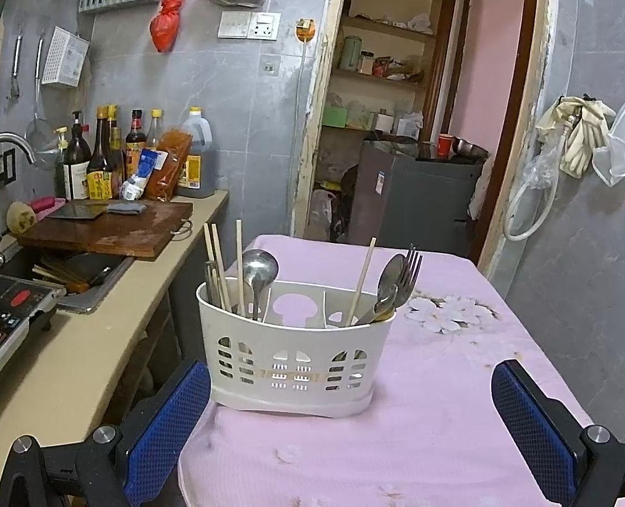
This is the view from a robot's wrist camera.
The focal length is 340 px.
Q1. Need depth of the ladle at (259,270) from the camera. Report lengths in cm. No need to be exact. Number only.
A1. 35

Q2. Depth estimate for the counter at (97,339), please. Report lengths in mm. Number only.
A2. 380

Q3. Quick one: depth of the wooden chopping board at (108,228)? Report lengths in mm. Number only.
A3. 615

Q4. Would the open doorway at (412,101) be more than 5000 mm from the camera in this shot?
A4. nope

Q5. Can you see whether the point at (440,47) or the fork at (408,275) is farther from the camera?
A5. point at (440,47)

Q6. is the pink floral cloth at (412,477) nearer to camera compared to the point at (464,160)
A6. yep

